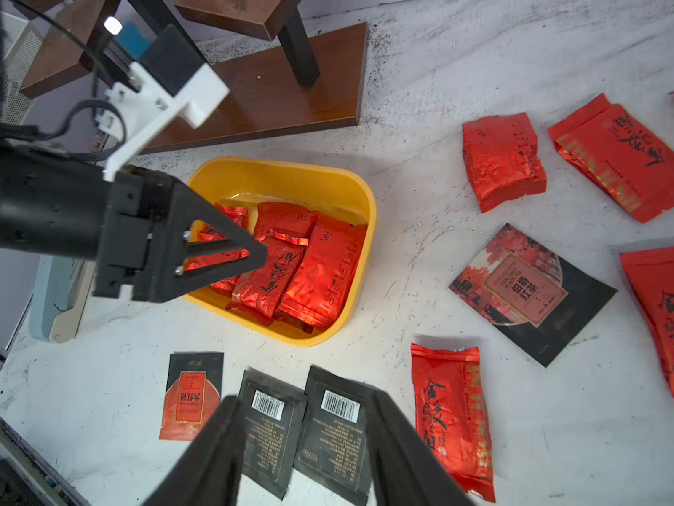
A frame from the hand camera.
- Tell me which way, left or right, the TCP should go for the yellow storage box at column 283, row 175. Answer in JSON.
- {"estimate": "left"}
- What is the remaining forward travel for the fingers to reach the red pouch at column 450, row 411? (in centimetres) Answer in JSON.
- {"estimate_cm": 8.8}
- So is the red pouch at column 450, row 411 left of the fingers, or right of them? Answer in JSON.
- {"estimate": "right"}
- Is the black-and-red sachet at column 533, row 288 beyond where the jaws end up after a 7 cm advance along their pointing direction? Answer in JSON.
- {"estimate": true}
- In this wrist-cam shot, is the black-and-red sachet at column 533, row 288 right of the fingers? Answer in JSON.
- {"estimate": true}
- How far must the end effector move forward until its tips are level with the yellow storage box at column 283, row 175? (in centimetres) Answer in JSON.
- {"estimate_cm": 26.3}
